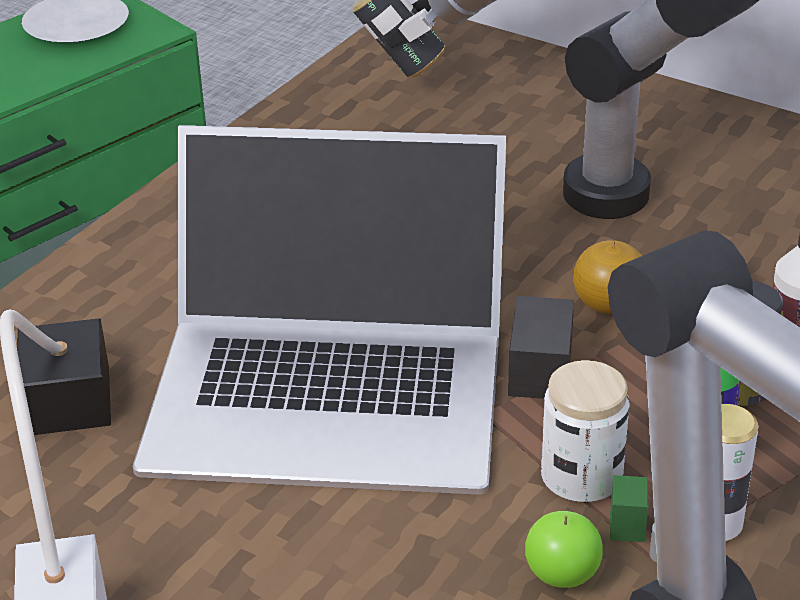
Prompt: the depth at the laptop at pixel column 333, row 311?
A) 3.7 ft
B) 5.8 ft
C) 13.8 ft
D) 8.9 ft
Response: B

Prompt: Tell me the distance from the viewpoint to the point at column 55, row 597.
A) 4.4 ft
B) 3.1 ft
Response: A

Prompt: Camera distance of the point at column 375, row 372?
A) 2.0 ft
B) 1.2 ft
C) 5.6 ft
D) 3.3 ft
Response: C

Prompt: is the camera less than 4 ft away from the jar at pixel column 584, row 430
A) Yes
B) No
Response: B

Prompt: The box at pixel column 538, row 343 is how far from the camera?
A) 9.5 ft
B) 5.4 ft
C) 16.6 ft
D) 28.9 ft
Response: B

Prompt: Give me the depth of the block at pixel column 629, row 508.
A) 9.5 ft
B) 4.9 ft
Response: B

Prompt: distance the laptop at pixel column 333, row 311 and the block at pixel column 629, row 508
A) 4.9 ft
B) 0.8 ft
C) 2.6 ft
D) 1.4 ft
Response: D

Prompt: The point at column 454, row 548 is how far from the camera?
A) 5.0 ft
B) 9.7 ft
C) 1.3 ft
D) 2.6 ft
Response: A

